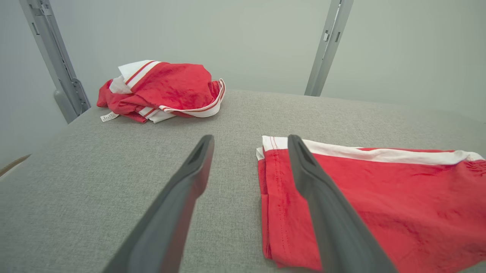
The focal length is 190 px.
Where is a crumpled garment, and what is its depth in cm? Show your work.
Position in the image: (163, 91)
Endpoints: (158, 121), (164, 61)
Apparent span = √((164 - 158)² + (121 - 61)²) = 60 px
True span ≈ 10.3 cm
Distance from the camera = focal length × true span / apparent span = 190 × 10.3 / 60 = 32.6 cm
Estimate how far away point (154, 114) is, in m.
0.315
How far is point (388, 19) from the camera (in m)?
0.640
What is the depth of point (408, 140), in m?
0.339
